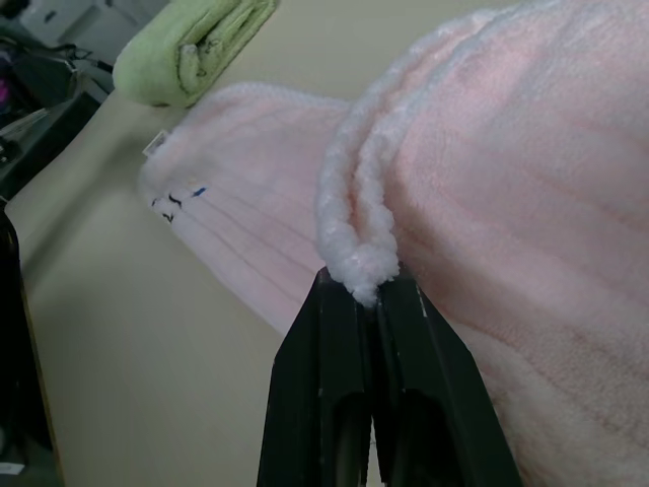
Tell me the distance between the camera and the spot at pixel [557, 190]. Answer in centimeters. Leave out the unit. 9.3
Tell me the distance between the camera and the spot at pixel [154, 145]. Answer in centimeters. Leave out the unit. 32.2
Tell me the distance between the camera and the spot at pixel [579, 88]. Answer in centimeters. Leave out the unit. 9.8
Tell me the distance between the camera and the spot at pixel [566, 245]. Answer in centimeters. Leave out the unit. 8.8
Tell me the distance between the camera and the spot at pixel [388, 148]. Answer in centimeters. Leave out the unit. 10.9
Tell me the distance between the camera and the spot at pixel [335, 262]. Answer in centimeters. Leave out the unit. 7.7
